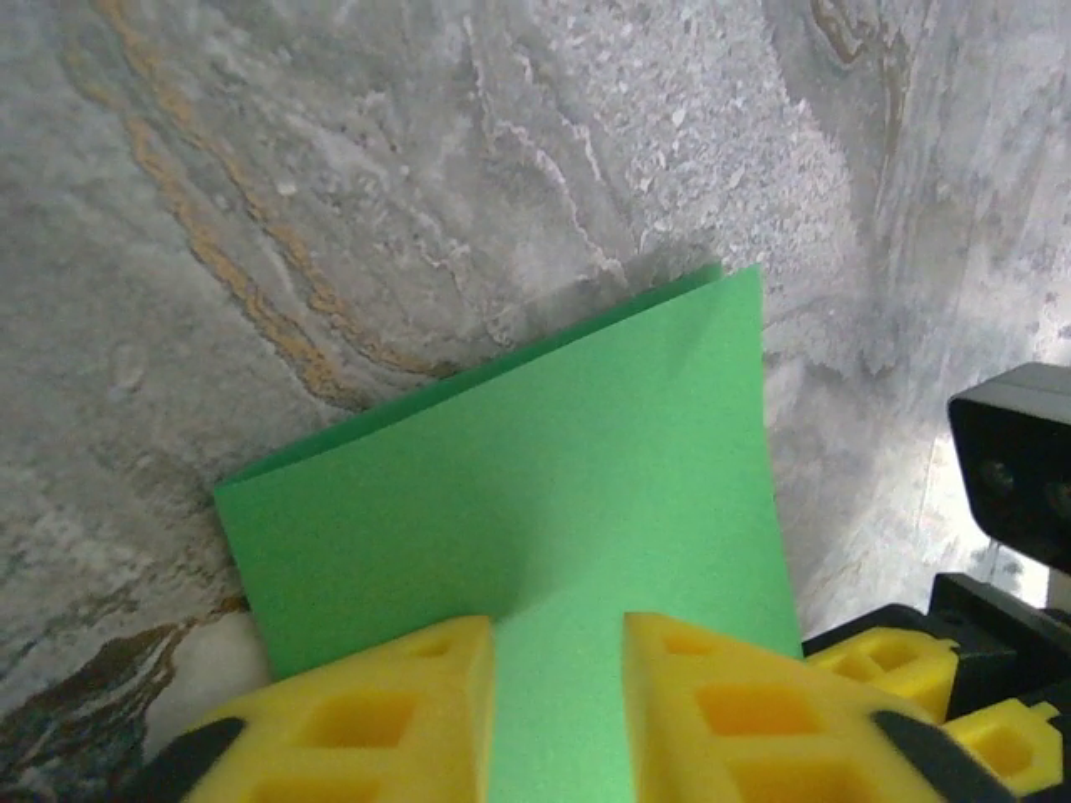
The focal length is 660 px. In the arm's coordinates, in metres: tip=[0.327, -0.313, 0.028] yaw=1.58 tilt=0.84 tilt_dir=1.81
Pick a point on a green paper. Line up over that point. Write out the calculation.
Green paper: pixel (574, 484)
Where the gripper would land: (516, 628)
Gap right in the picture ≈ 0.014 m
Gap up in the picture ≈ 0.019 m
Picture right, in the arm's axes = (cos(yaw), sin(yaw)) = (cos(1.58), sin(1.58)) = (-0.009, 1.000)
Picture up, in the arm's axes = (-sin(yaw), cos(yaw)) = (-1.000, -0.009)
Move = gap right · picture right + gap up · picture up = 0.014 · (-0.009, 1.000) + 0.019 · (-1.000, -0.009) = (-0.019, 0.014) m
New position = tip + move = (0.327, -0.313) + (-0.019, 0.014) = (0.308, -0.299) m
Length of the move = √((-0.019)² + 0.014²) = 0.024 m
Lined up before moving (within 0.02 m)? 0.024 ≥ 0.02, so no
